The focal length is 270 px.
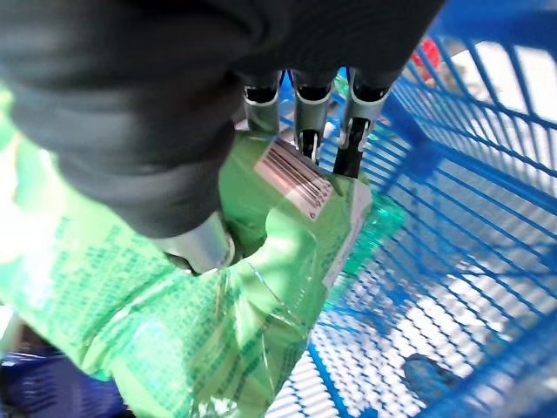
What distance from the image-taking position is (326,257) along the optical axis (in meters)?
0.121

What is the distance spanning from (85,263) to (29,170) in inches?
1.55

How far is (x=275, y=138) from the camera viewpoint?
118mm

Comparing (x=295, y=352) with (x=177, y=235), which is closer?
(x=177, y=235)

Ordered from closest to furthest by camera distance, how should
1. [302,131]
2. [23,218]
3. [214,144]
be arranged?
[214,144] < [23,218] < [302,131]

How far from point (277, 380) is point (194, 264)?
0.218ft

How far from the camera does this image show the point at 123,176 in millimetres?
56

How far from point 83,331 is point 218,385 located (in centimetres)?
5.7

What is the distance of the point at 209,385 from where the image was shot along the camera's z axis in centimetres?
10.6

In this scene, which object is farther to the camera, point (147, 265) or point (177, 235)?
point (147, 265)

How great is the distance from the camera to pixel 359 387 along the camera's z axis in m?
0.350

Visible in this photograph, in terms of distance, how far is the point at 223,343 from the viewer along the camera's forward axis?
11.1 cm

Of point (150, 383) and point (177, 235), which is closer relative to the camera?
point (177, 235)

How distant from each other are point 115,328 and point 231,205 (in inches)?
2.64

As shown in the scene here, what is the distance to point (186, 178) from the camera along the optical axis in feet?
0.197

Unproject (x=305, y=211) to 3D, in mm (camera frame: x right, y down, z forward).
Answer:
(16, -5, 114)

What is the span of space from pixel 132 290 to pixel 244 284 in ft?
0.147

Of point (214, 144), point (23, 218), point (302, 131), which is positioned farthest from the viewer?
point (302, 131)

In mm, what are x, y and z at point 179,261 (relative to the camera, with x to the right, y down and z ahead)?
(-28, 13, 90)

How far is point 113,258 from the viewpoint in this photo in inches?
4.17

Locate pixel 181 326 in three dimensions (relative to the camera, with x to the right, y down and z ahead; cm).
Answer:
(-3.3, 4.0, 10.7)

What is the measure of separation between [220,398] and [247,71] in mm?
113

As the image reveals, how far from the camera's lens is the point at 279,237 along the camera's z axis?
113mm
